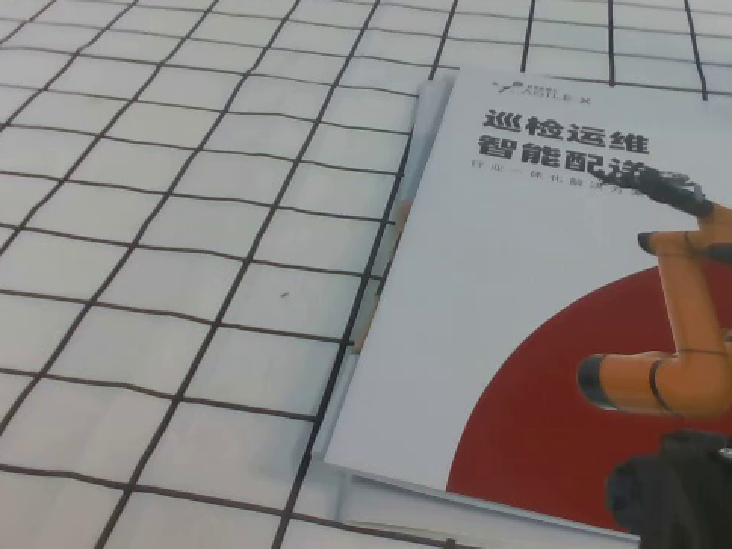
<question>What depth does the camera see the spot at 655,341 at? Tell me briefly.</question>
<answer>Looking through the camera, the spot at 655,341 is about 12.6 in away.</answer>
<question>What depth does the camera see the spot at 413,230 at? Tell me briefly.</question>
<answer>Looking through the camera, the spot at 413,230 is about 14.4 in away.</answer>
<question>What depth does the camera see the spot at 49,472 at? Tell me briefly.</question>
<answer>Looking through the camera, the spot at 49,472 is about 10.8 in away.</answer>
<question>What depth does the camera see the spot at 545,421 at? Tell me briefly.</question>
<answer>Looking through the camera, the spot at 545,421 is about 11.3 in away.</answer>
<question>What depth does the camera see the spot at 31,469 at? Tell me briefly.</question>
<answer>Looking through the camera, the spot at 31,469 is about 10.8 in away.</answer>
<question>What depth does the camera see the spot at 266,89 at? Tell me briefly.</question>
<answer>Looking through the camera, the spot at 266,89 is about 18.9 in away.</answer>
